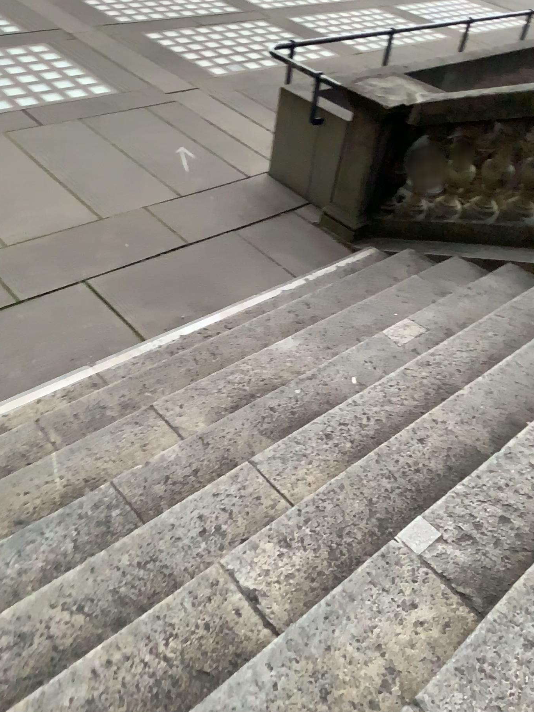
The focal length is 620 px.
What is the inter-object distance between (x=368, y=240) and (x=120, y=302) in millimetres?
1993

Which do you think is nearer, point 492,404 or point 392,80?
point 492,404

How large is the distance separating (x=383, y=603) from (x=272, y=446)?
36.3 inches

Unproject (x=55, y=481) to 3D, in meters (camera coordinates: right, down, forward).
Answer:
(-0.84, 0.50, 2.49)

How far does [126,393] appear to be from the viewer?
3094mm

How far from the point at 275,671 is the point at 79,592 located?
69 centimetres

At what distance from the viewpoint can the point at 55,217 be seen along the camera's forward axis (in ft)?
15.2

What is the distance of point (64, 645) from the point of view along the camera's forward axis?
1722 millimetres

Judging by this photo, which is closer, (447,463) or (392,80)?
(447,463)

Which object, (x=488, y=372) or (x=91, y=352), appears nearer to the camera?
(x=488, y=372)

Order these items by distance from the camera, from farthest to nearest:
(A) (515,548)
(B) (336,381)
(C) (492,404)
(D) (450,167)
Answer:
1. (D) (450,167)
2. (B) (336,381)
3. (C) (492,404)
4. (A) (515,548)

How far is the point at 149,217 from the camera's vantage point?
190 inches

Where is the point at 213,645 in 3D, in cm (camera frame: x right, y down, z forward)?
(-14, 77, 167)

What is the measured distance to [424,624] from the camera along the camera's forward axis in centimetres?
162

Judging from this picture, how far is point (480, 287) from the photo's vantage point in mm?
3748

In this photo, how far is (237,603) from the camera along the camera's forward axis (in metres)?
1.75

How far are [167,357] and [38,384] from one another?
2.31 ft

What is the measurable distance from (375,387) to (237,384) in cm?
68

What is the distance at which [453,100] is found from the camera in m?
4.03

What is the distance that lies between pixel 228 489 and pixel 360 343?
1385 millimetres

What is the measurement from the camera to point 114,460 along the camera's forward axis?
8.43ft

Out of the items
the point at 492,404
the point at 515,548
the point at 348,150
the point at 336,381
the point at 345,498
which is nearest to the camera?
the point at 515,548

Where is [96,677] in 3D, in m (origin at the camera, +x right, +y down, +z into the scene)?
(-0.43, 0.81, 1.59)
